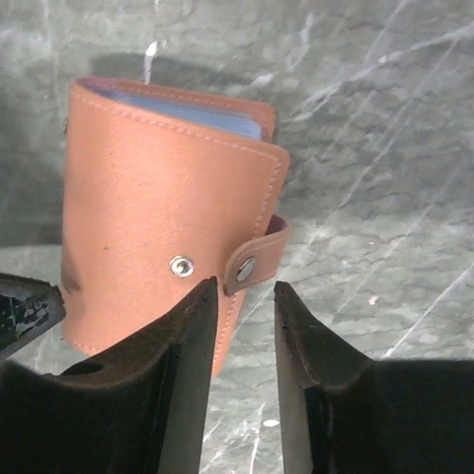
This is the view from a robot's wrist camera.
What is the separation between the fingertips and the tan wallet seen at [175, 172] in cm? No need to be exact.
Answer:
about 5 cm
How much approach distance remains between the fingertips and the metal stud seen at [181, 264] in cm? No need to be exact.
Answer:
about 1 cm
Is the metal stud seen at [181, 264] left or right of the robot hand?
Answer:
left
